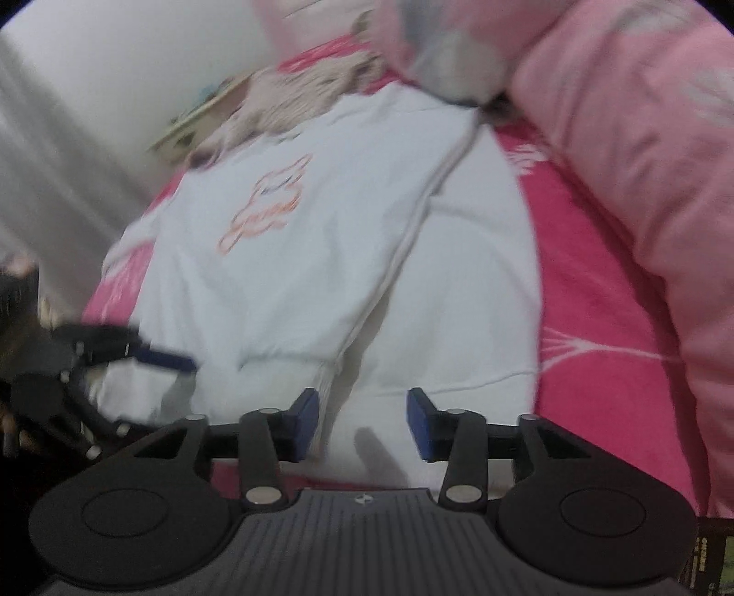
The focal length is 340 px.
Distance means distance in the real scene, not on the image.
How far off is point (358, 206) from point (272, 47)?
1.419 meters

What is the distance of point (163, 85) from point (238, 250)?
1620mm

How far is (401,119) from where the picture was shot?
14.93 inches

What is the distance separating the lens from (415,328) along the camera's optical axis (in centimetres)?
21.6

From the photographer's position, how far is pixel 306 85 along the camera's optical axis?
570mm

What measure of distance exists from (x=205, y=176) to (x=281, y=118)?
0.197 metres

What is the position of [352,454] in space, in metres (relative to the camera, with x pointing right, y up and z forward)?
(-0.008, -0.082, 0.188)

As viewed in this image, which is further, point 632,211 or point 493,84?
point 493,84

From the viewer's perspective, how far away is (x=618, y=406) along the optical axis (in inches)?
5.81

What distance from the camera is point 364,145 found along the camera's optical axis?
1.277ft

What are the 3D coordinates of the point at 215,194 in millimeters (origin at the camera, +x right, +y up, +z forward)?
(-253, 199, 513)

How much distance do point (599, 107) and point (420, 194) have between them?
0.558 feet

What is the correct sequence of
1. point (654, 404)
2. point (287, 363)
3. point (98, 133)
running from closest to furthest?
point (654, 404) → point (287, 363) → point (98, 133)

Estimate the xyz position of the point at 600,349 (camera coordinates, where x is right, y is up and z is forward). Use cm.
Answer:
(14.0, -2.1, 16.9)

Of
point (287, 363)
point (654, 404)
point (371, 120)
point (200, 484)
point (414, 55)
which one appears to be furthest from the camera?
point (371, 120)

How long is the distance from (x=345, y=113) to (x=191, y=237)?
306 mm

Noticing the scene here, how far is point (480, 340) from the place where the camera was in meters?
0.195

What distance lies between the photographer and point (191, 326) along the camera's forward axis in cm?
32.6

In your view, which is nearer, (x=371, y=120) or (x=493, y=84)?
(x=493, y=84)

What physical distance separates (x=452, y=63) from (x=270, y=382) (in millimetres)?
351

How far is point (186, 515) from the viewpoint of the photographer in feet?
0.152

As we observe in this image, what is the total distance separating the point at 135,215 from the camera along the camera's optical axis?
130.6cm

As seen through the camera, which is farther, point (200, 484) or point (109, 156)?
point (109, 156)
